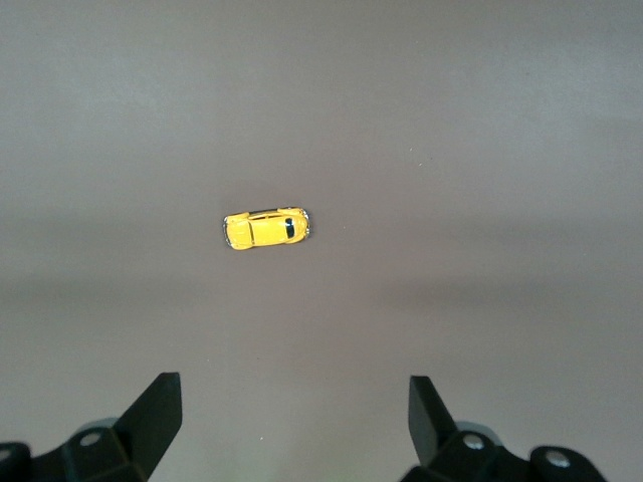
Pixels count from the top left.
- Compute the lateral displacement of the yellow beetle car at (x=284, y=225) from the center of the fingertips. Use a full sentence.
- In the left-right direction, the yellow beetle car at (x=284, y=225) is displaced from the claw by 3.5 centimetres to the left.
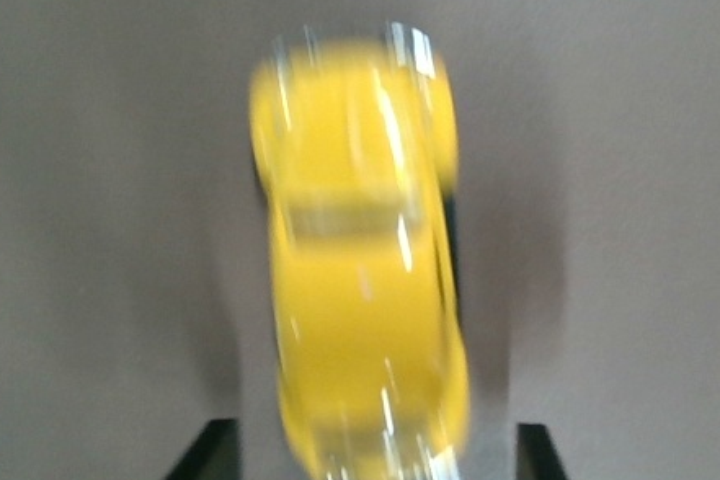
- Compute the lateral displacement of the yellow beetle car at (x=351, y=118) from the center of the fingertips. Use a full sentence.
- In the left-right direction, the yellow beetle car at (x=351, y=118) is displaced from the claw by 0.3 centimetres to the left.
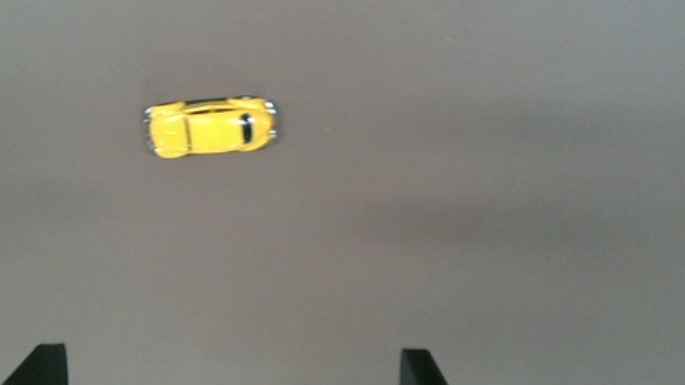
- Compute the lateral displacement of the yellow beetle car at (x=205, y=126) from the center of the fingertips. Use a full sentence.
- In the left-right direction, the yellow beetle car at (x=205, y=126) is displaced from the claw by 4.4 centimetres to the left.
